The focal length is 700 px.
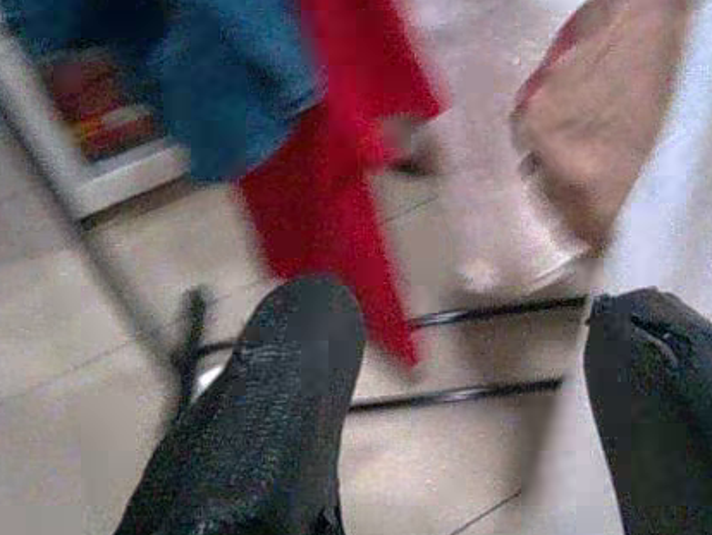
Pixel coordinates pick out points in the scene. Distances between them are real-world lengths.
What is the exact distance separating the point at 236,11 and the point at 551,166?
0.273 m

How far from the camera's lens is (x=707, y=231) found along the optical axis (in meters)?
0.297

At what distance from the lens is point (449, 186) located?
66.2 cm

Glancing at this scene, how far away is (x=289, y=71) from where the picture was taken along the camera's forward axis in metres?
0.498

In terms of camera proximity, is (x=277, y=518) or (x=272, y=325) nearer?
(x=277, y=518)

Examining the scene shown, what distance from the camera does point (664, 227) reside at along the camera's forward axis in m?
0.305

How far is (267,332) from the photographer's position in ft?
0.259

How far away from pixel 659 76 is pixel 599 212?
6.9cm

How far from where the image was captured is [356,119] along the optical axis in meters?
0.537

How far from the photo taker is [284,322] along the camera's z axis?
0.267 feet

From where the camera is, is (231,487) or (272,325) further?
(272,325)

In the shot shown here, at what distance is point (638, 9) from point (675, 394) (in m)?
0.247

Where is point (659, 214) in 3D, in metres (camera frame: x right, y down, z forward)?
(0.136, -0.024, 0.303)

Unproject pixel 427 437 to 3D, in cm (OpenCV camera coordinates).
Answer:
(10.0, 23.9, 96.9)

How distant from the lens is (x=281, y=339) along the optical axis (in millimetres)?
77

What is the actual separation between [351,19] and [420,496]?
2.095 feet

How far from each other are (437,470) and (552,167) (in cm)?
68.9

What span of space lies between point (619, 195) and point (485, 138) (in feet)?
0.989

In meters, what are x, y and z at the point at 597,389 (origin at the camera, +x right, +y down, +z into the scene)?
(0.032, 0.017, 0.092)

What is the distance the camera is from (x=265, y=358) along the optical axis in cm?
7.4
